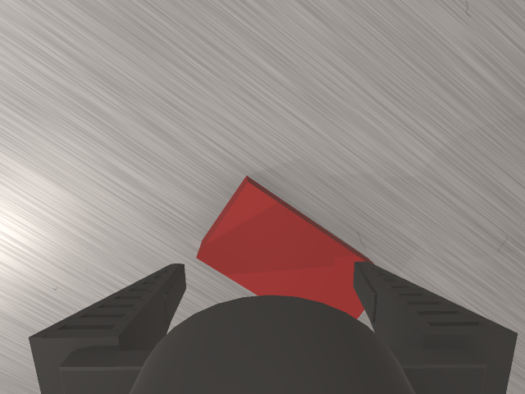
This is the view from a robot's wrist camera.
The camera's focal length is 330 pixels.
pixel (111, 15) lateral side vs the fingertips:
Left.
end effector tip to the block at (280, 251) distance:
1.4cm.
fingertips nearer pixel (124, 108) or pixel (522, 89):
Pixel (124, 108).
pixel (111, 15) vertical misalignment, end effector frame:
Up 10.6cm.
